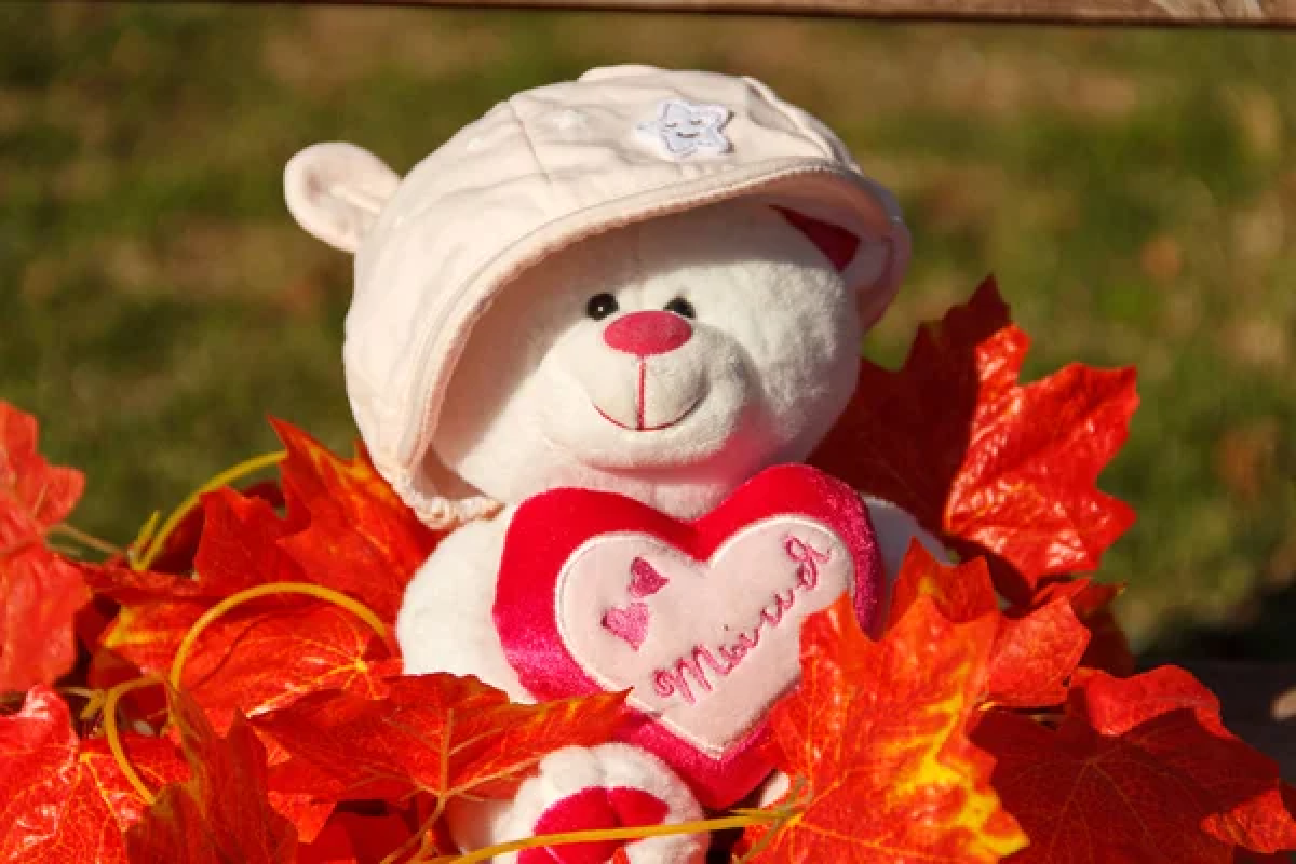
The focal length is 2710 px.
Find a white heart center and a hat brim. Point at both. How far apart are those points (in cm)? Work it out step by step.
White heart center: at (700, 621), depth ~ 80.5 cm
Hat brim: at (616, 214), depth ~ 79.5 cm
Gap in the image plane ~ 12.2 cm
Depth gap = 80.5 - 79.5 = 1.0 cm
Total distance = sqrt(gap in the image plane**2 + depth gap**2) = sqrt(12.2**2 + 1.0**2) = 12.2 cm
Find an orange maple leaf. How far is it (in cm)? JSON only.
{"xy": [426, 739], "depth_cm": 76.2}
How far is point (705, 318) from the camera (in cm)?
83.1
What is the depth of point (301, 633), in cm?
89.4
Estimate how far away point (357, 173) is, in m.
0.94
